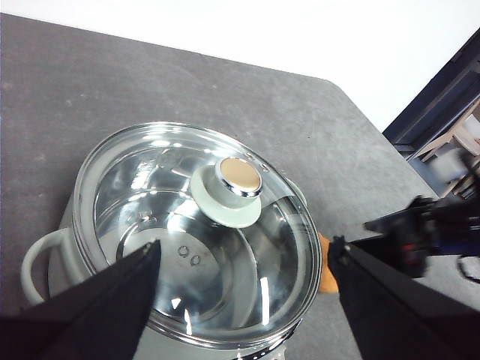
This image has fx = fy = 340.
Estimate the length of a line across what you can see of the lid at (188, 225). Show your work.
Actual size ≈ 23.8 cm
Opposite edges: (99, 144), (296, 324)
Size in the image = √((296 − 99)² + (324 − 144)²) = 267 px
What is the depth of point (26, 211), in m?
0.385
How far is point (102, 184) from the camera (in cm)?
30.5
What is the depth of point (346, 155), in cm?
84.9
